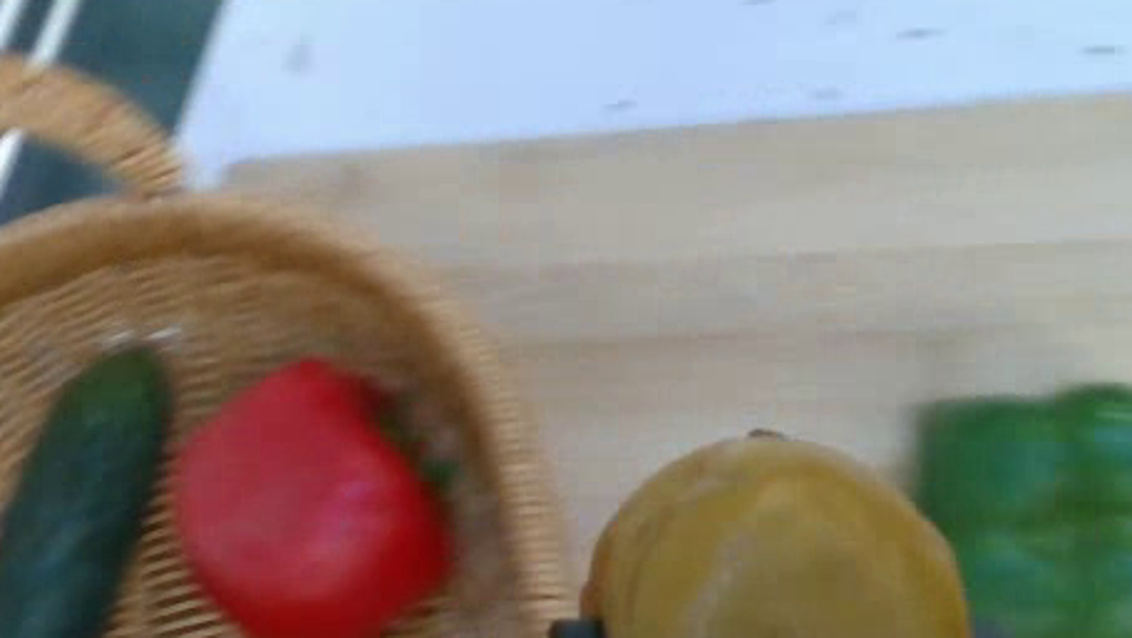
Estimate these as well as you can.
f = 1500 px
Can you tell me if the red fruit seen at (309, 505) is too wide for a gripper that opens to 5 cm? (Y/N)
Y
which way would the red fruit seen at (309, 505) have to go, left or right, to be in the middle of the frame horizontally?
right
